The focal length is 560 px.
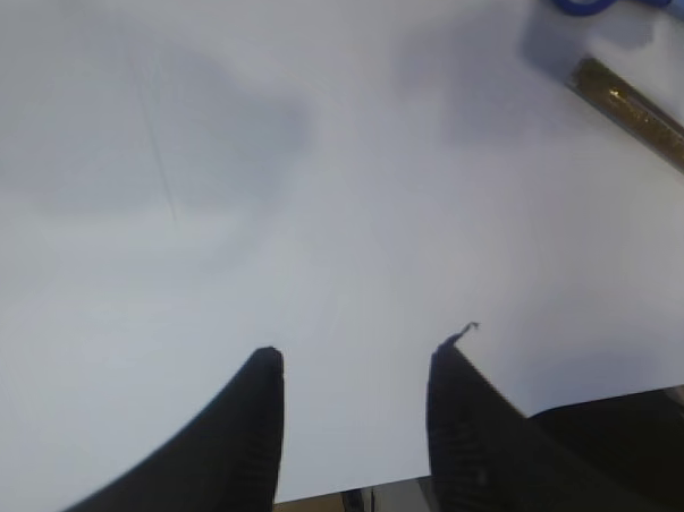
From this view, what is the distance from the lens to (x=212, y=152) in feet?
0.78

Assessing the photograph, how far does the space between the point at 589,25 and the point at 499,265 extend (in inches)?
4.34

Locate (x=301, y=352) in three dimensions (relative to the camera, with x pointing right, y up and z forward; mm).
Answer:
(-19, -45, 263)

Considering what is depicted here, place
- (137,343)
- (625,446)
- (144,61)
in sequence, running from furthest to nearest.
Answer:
(625,446)
(137,343)
(144,61)

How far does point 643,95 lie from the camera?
24.4 cm

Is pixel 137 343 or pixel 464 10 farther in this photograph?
pixel 137 343

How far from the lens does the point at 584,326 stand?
0.27 meters

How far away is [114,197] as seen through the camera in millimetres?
238

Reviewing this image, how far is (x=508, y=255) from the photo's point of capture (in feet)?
0.85

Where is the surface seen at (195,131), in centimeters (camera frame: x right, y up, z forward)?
(-6.1, 5.2, 23.4)

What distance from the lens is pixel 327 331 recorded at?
261 mm

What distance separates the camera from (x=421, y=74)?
0.24 m

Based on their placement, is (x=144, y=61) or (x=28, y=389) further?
(x=28, y=389)

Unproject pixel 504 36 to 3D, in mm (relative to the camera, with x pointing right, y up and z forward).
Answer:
(69, 93, 234)

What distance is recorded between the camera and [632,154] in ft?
0.82

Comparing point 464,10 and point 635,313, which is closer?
point 464,10

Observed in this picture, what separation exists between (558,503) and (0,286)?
0.812 feet

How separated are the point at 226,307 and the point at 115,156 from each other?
8.0 centimetres

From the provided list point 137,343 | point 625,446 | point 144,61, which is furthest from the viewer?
point 625,446

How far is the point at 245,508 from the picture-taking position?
0.279ft

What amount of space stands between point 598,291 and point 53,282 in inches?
9.74

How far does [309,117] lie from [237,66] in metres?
0.04

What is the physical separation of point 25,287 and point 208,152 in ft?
0.32
